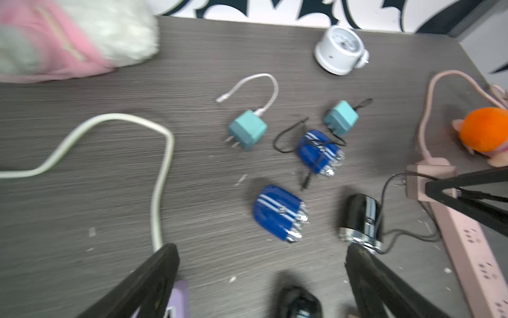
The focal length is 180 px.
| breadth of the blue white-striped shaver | 67 mm |
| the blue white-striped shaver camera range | 224 mm |
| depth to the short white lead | 339 mm |
